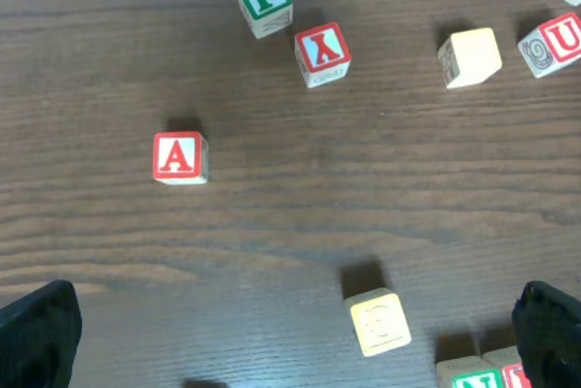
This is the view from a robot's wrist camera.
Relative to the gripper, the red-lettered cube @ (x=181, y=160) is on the left.
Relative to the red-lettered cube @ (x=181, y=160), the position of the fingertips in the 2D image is lower.
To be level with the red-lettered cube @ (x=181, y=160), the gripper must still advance 183 mm.
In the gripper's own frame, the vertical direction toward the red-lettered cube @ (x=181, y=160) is down.
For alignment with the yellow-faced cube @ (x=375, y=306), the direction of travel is right.
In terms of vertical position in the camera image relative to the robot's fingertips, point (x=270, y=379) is further down.
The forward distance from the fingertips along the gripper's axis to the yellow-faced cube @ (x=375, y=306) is 132 mm.
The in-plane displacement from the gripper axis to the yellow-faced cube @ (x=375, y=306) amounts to 50 mm to the right and 134 mm down.
